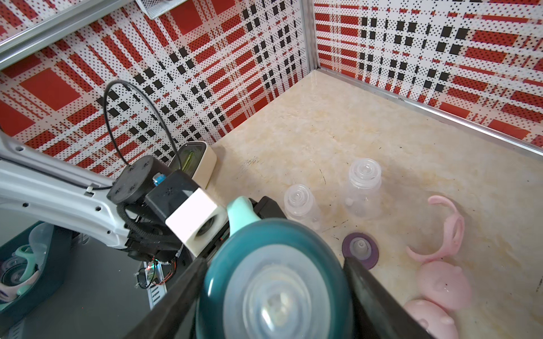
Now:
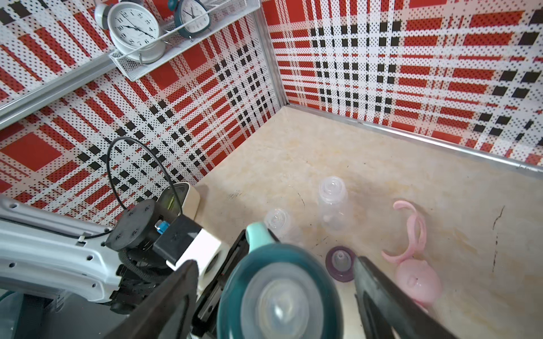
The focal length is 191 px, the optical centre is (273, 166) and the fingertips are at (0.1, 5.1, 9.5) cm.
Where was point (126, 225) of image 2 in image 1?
[125, 180]
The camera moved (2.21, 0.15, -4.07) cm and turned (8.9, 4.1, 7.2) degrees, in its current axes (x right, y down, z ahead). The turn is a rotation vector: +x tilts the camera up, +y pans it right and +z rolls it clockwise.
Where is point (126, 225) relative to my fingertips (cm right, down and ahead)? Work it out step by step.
In image 1: (125, 180)
Lens distortion: small, but non-square pixels can throw off triangulation
Depth by eye ≈ 21.4 cm
Right of the camera ≈ -16.6 cm
Down from the camera ≈ 6.2 cm
Offset = (right, down, depth) - fingertips = (-16.6, 6.2, 21.4) - (0.1, 5.1, 9.5) = (-16.7, 1.1, 11.9) cm
Between the fingers? no
